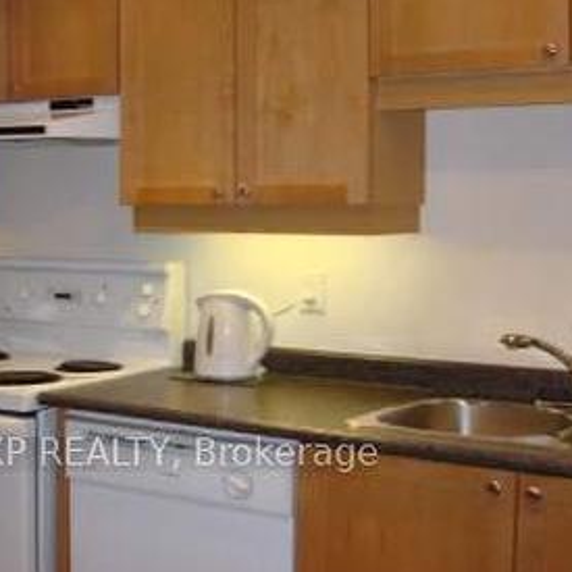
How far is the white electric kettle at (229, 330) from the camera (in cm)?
294.1
